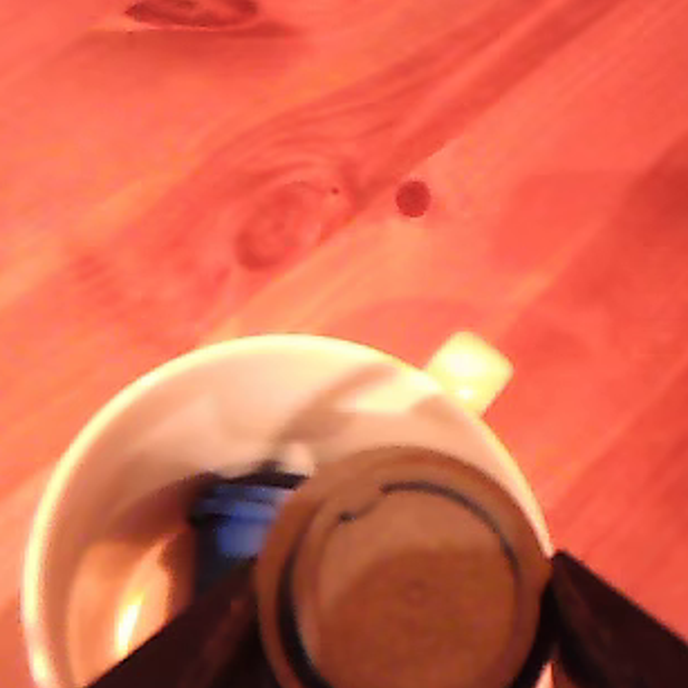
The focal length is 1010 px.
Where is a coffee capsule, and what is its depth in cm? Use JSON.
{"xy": [406, 592], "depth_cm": 11.4}
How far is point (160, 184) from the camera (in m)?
0.276
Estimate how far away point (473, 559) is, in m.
0.116
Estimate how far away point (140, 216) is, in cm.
27.1
